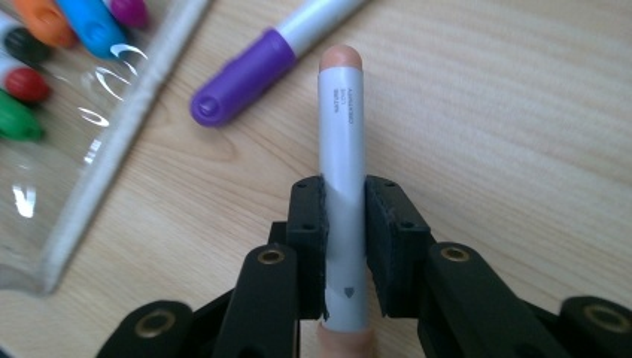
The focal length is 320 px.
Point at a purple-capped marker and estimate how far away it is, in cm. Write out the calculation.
Position in the image: (249, 73)
Edge pixels: (259, 36), (290, 71)
Span in pixels = sqrt((290 - 259)^2 + (71 - 36)^2) = 47 px
True span ≈ 1.8 cm
Depth = focal length * true span / span in pixels = 320 * 1.8 / 47 = 12.3 cm
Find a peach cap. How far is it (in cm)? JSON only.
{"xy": [340, 58], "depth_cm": 9.7}
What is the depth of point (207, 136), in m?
0.139
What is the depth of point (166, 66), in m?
0.141
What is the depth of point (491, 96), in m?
0.127
